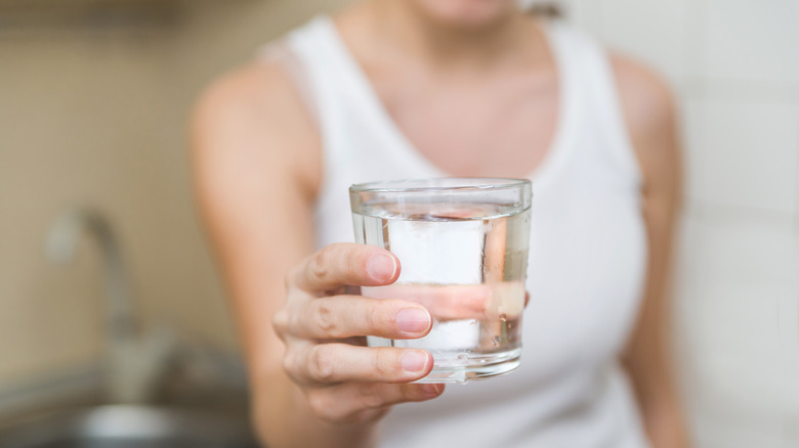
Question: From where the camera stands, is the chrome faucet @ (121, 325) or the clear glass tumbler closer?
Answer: the clear glass tumbler

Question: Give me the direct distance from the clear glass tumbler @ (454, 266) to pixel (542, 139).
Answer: around 37.8 cm

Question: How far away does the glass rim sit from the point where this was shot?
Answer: around 61.1 cm

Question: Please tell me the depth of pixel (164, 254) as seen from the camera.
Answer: around 161.9 cm

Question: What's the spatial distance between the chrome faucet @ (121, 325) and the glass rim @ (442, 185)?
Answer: around 85.0 cm

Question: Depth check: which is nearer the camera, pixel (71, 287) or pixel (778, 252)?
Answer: pixel (778, 252)

